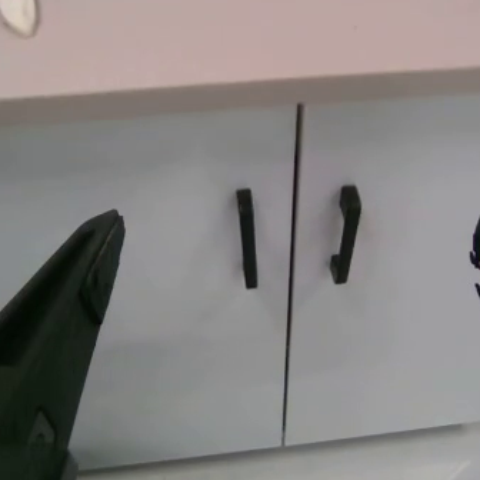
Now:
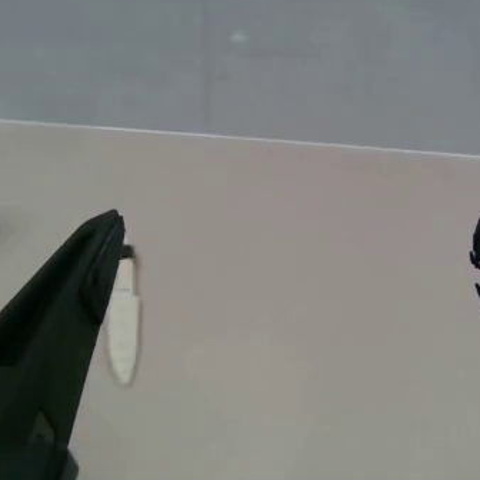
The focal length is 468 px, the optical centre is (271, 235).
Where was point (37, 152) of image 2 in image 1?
out of view
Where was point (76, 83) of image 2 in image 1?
out of view
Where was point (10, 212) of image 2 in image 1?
out of view
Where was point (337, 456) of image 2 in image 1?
[276, 34]
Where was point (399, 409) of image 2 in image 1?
[339, 2]
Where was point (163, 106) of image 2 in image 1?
out of view
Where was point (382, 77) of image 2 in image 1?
out of view
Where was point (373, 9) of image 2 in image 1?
out of view
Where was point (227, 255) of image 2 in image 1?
out of view
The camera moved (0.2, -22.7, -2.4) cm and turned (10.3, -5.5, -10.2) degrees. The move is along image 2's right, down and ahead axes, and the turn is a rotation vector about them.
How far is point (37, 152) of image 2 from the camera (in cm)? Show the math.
Match in image 1: out of view, so can't triangulate
Depth ~ 64.0 cm
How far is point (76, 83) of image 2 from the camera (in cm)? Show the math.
Match in image 1: out of view, so can't triangulate
Depth ~ 77.3 cm
